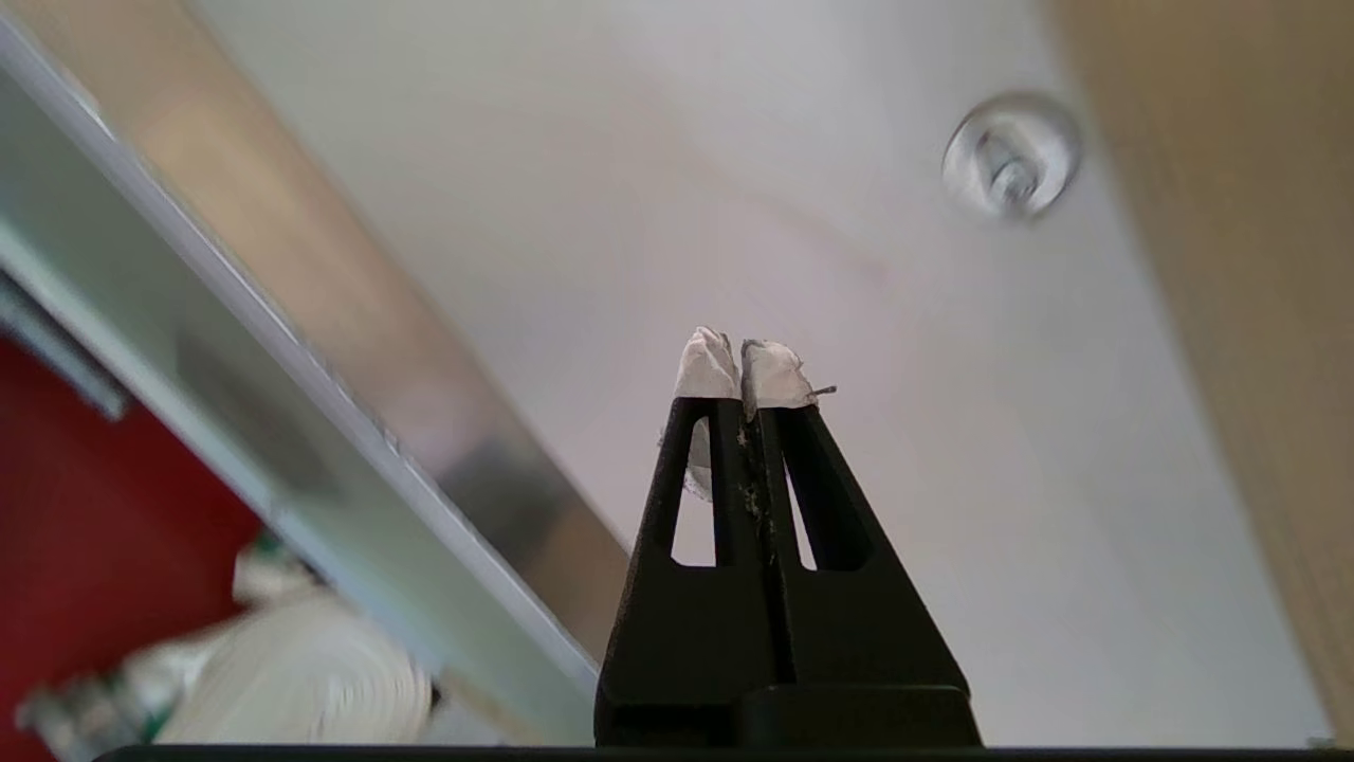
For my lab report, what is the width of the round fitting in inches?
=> 2.2 inches
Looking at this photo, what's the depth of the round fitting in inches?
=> 12.3 inches
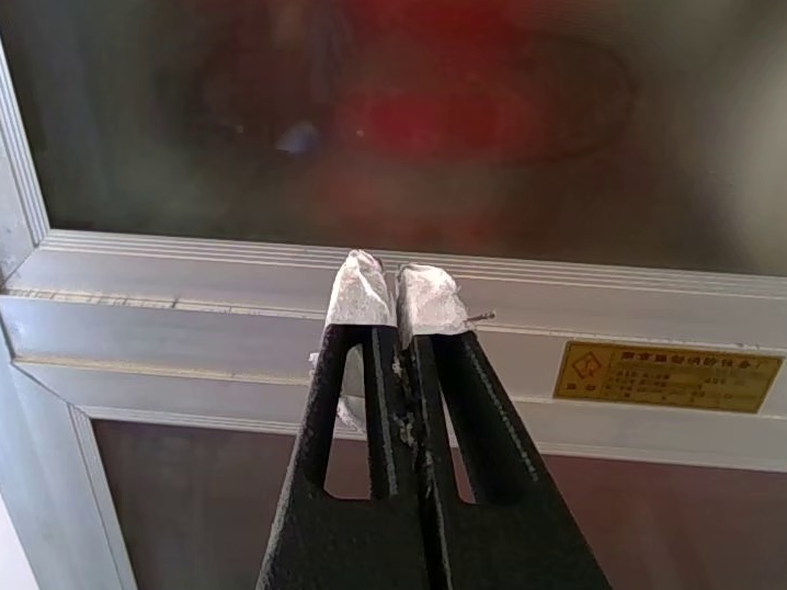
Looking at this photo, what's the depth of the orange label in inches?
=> 12.6 inches
